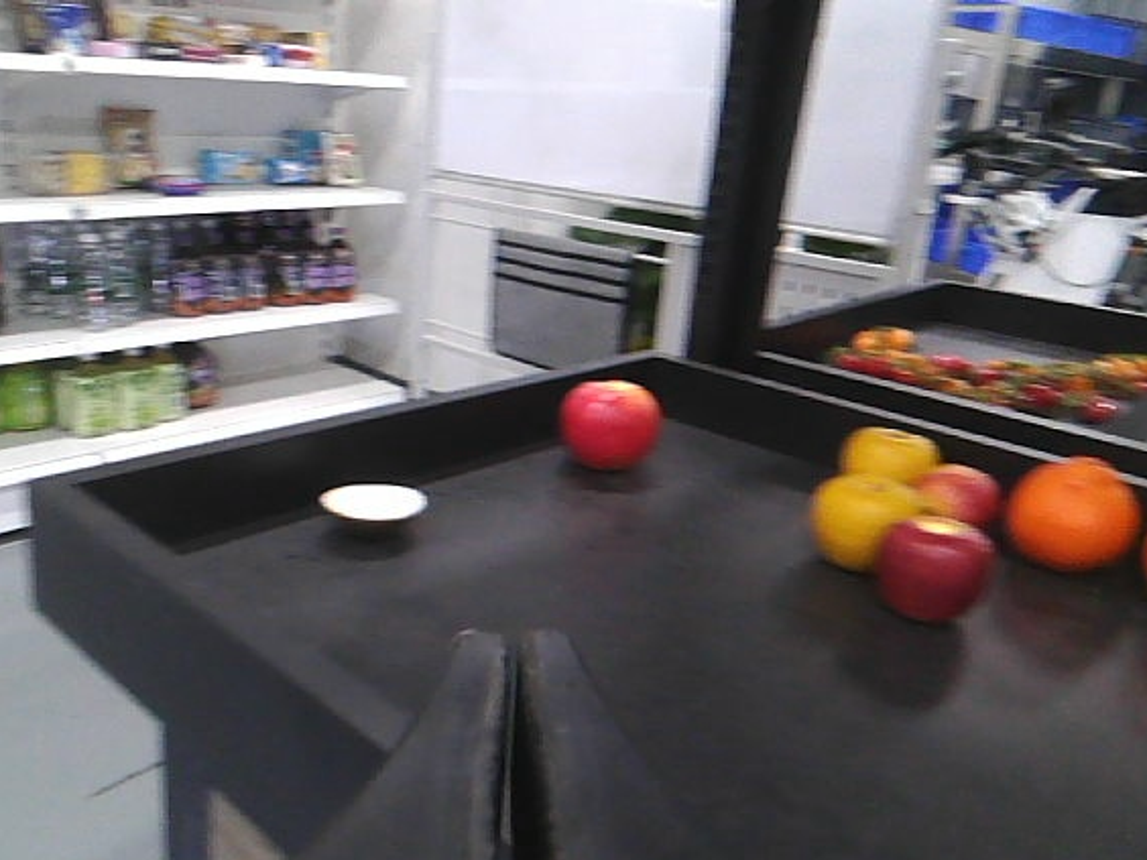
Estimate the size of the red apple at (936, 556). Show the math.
Actual size ≈ 7.5 cm
Edges: (921, 618), (945, 520)
Size in pixels = sqrt((945 - 921)^2 + (618 - 520)^2) = 101 px
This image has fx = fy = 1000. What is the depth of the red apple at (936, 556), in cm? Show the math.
Distance from the camera = focal length * actual size / size in pixels = 1000 * 7.5 / 101 = 74.3 cm
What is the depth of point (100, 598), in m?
0.689
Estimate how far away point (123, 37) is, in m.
2.716
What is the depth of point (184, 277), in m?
2.846
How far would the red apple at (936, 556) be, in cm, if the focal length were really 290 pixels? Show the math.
Distance from the camera = focal length * actual size / size in pixels = 290 * 7.5 / 101 = 21.5 cm
